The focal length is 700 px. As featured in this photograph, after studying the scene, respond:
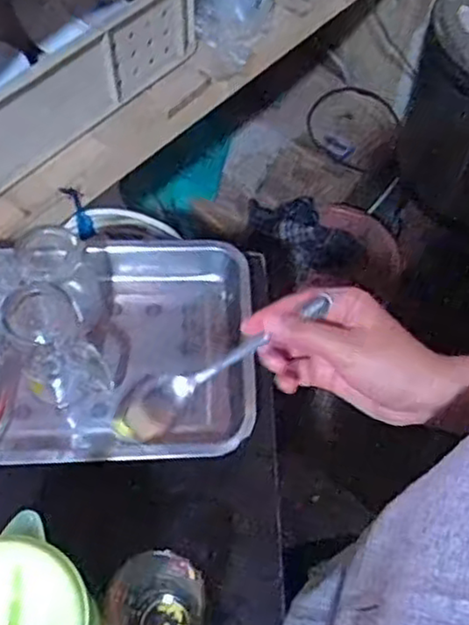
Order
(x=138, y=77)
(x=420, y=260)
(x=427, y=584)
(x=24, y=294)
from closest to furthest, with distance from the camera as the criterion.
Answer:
(x=427, y=584), (x=24, y=294), (x=138, y=77), (x=420, y=260)

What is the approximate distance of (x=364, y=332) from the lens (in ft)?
1.443

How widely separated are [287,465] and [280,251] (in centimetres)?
72.0

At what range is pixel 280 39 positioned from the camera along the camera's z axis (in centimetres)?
113.5

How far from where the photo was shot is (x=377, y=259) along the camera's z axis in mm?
1406

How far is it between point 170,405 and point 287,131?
63.62 inches

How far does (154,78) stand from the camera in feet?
3.395

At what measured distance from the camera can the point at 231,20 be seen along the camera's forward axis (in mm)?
1097

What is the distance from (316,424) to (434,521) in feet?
1.280

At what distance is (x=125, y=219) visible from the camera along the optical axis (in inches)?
40.58

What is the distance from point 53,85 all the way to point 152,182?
56.9 centimetres

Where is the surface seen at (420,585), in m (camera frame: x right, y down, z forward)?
(0.080, 0.117, 0.296)

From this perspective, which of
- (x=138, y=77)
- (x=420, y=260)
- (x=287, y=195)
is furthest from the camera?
(x=287, y=195)

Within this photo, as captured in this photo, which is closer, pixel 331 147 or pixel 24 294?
pixel 24 294

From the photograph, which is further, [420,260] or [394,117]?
[394,117]

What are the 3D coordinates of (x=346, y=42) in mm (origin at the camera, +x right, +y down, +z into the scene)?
(274, -658, 1702)

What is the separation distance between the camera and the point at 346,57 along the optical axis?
1742mm

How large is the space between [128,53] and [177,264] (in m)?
0.360

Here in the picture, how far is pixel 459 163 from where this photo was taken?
126.6cm

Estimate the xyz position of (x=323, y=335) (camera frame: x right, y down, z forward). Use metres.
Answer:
(0.056, 0.014, 0.435)

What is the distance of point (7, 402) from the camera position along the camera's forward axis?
0.727 metres

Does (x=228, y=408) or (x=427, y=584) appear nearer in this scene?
(x=427, y=584)

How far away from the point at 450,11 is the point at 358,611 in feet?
3.900
